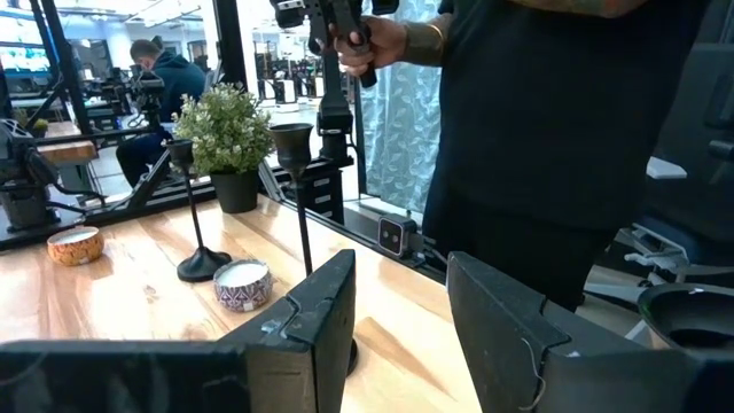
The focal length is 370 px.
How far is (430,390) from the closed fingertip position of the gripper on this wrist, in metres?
0.23

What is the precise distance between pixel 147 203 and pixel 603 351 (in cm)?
79.0

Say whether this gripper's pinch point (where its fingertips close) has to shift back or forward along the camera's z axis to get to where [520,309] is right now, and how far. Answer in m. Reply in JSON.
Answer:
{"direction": "back", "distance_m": 0.039}

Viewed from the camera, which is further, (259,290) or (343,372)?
(259,290)

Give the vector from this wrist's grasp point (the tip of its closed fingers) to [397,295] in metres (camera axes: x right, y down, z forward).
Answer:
(0.022, 0.080, 0.321)

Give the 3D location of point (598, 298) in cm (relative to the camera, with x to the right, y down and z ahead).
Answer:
(96.1, 37.5, 154.7)

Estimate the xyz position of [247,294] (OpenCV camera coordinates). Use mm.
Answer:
(-132, 91, 400)

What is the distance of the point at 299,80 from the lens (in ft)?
12.09

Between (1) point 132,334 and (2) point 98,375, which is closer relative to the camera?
(2) point 98,375

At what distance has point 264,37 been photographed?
3.53 meters

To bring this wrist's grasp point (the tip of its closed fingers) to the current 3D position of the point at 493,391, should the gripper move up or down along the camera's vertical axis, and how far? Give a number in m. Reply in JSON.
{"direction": "down", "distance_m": 0.019}

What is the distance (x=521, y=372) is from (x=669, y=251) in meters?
1.23

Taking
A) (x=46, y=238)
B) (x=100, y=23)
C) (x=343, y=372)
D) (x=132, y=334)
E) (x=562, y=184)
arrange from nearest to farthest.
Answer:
(x=343, y=372) < (x=132, y=334) < (x=562, y=184) < (x=46, y=238) < (x=100, y=23)

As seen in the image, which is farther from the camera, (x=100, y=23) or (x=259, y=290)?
(x=100, y=23)

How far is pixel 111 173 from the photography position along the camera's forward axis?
8.771 ft

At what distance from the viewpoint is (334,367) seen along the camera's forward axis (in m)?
0.07

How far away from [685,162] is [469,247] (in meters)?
0.82

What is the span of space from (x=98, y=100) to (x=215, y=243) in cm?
248.8

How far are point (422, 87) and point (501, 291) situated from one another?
106.43 inches

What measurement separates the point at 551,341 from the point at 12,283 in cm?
65.1

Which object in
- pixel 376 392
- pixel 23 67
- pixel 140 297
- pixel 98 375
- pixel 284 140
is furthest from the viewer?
pixel 23 67

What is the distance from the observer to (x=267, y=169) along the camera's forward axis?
76.1cm

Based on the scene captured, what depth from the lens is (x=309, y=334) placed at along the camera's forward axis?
0.201ft

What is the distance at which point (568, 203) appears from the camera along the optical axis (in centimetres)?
49.1

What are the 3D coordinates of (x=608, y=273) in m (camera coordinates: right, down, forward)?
(1.124, 0.300, 1.729)

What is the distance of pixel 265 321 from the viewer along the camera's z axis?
0.214 feet

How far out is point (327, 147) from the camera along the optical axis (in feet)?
3.17
